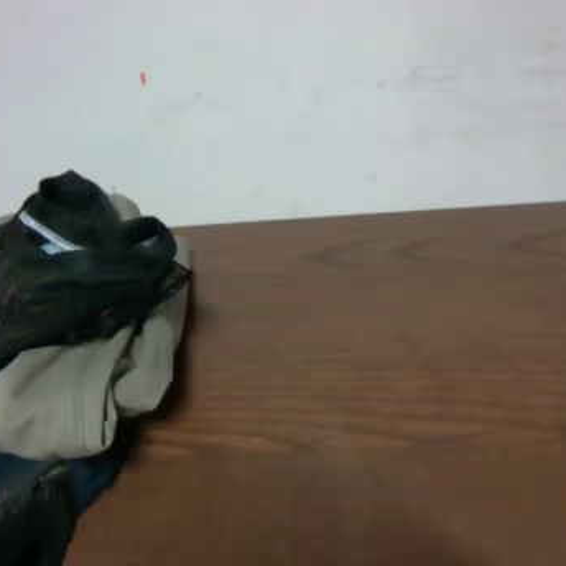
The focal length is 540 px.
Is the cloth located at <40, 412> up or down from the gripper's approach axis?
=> It's down.
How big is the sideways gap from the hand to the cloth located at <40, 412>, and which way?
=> 5.9 inches to the left, more or less.
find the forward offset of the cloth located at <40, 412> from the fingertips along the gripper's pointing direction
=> Approx. 5.9 inches.
